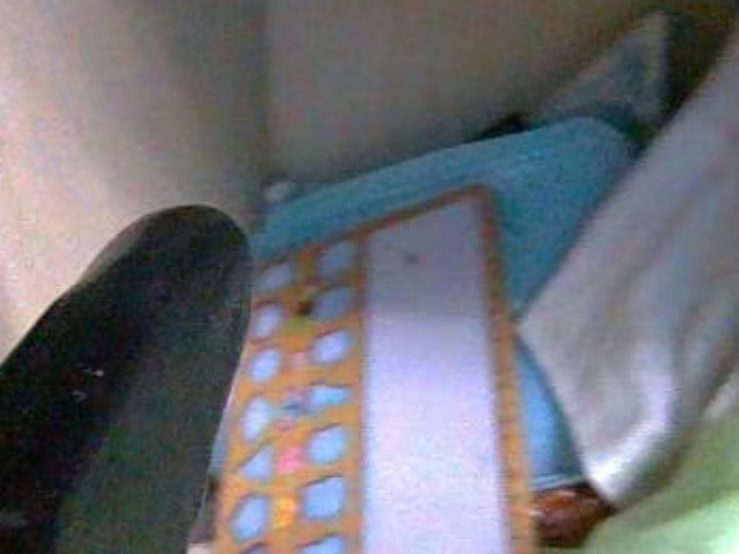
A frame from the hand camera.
Comparing point (665, 204) with point (98, 132), the nearer to the camera is point (98, 132).
Measured from the camera, point (510, 453) is 50 centimeters away.
Point (247, 427) has a depth from the camera of 62 centimeters.
